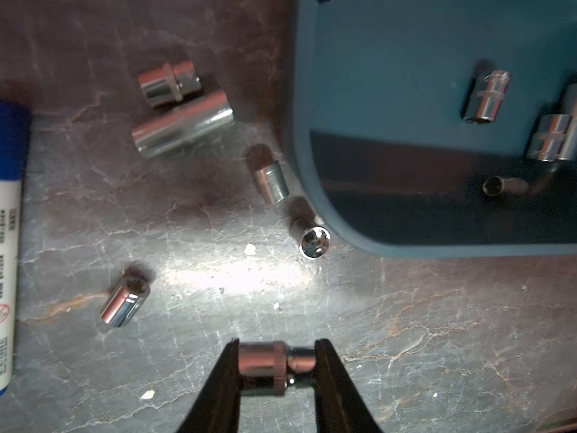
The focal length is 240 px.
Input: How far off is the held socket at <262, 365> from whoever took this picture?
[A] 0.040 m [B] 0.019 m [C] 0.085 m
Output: [C]
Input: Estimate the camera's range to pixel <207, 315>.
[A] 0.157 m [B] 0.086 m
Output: [A]
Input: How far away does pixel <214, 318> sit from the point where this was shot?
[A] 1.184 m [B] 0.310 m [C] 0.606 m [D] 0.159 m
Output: [D]
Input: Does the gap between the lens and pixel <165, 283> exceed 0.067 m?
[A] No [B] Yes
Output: [B]
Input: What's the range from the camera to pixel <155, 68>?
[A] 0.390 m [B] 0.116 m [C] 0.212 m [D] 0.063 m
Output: [B]
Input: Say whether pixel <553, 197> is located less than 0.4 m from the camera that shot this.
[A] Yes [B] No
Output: [A]
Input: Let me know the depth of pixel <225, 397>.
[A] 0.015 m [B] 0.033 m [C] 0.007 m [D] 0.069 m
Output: [D]
